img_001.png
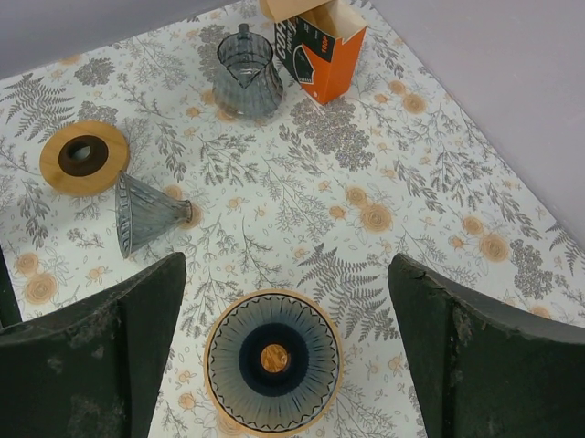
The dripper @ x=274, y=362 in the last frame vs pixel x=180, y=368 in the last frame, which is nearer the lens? the dripper @ x=274, y=362 in the last frame
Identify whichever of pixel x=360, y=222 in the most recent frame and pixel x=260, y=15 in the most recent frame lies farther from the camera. pixel x=260, y=15 in the most recent frame
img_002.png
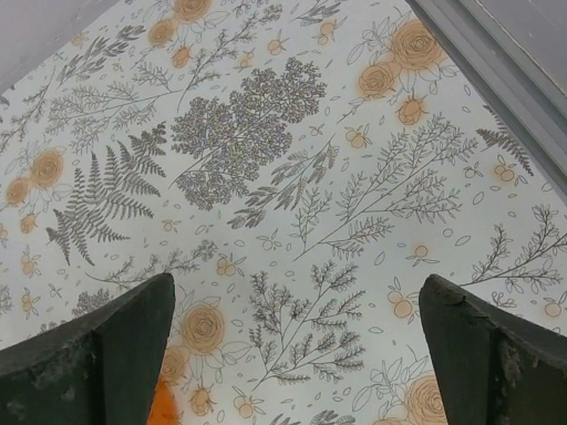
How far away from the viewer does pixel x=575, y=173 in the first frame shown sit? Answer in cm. 47.9 centimetres
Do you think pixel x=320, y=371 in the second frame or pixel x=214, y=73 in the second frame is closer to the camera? pixel x=320, y=371 in the second frame
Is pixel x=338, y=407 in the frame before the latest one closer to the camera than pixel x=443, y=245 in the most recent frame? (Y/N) N
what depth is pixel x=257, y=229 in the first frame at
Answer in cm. 49.5 centimetres
